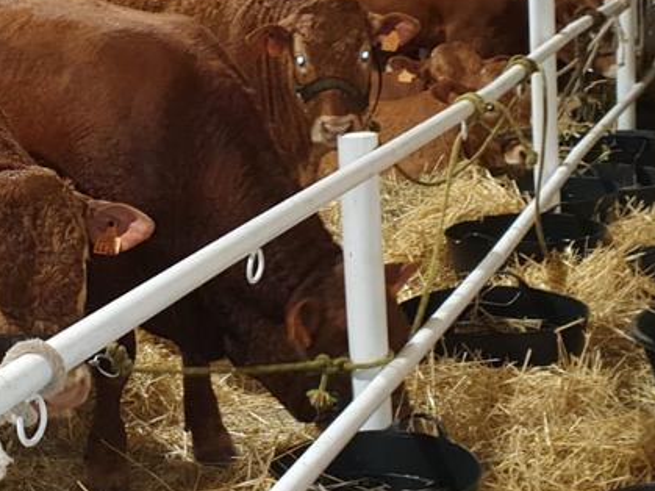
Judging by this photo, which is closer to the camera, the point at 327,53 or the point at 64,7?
the point at 64,7

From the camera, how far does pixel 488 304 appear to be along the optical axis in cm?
446

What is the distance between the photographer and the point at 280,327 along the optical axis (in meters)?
3.50

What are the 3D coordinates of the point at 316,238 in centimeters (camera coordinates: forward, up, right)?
(355, 2, -3)

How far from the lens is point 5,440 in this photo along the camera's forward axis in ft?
12.0

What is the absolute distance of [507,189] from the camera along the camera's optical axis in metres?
6.40

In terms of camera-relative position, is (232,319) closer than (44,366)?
No

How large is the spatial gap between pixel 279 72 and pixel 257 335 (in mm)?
2004

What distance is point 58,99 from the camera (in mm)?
3761

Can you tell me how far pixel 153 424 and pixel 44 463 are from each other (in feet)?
1.23

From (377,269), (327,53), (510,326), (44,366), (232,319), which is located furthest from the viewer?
(327,53)

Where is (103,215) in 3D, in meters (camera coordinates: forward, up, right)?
(2.92, 0.07, -0.49)

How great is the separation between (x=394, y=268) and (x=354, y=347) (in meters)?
0.65

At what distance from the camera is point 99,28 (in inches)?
153

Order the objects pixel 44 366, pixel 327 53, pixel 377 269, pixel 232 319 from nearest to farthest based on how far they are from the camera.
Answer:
pixel 44 366
pixel 377 269
pixel 232 319
pixel 327 53

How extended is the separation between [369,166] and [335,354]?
0.77 metres

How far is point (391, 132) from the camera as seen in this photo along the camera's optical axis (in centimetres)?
698

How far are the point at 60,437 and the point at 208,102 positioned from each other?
107 centimetres

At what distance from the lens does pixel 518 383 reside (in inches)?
155

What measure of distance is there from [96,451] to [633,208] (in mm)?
3107

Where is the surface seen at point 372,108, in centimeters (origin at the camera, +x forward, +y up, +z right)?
(583, 59, 19)

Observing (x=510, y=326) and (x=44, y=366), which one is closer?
(x=44, y=366)

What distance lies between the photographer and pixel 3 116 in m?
3.57
